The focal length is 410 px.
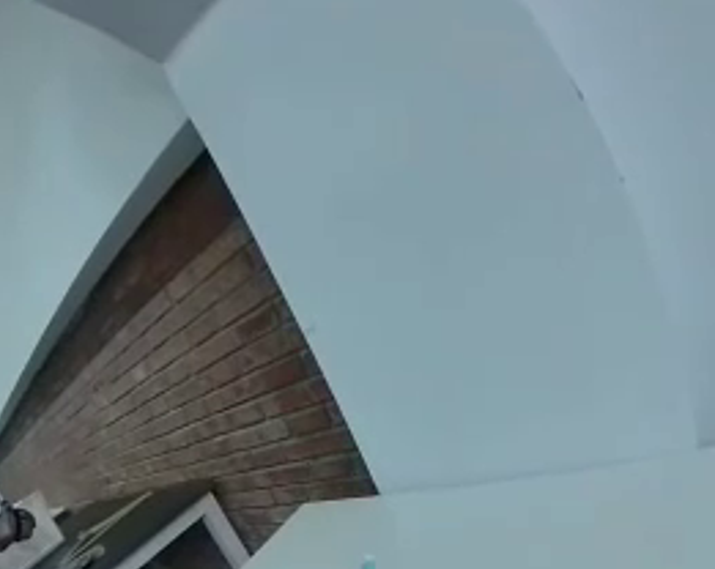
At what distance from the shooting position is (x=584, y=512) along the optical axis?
344 mm

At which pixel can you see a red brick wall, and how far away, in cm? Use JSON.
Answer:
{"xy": [206, 370], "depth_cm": 95.1}

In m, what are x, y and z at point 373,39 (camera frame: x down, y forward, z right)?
(-0.259, 0.436, 0.022)

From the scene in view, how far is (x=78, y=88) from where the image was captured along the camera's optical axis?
752 millimetres

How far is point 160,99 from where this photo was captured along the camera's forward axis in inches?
25.82

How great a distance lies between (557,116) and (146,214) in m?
0.79

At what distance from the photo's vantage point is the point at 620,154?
35.7 cm

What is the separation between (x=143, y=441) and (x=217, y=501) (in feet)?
1.16

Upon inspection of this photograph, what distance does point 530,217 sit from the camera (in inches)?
15.87

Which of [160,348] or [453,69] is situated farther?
[160,348]

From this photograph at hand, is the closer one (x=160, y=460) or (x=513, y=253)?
(x=513, y=253)

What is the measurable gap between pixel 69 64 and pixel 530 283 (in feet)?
3.14

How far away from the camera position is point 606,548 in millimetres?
289

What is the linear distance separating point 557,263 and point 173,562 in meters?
1.70

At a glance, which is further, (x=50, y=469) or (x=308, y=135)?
(x=50, y=469)

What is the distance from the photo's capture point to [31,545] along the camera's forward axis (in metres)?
0.90

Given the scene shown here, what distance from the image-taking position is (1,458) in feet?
8.13

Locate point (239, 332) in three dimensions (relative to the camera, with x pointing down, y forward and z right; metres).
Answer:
(0.097, 0.870, -0.253)
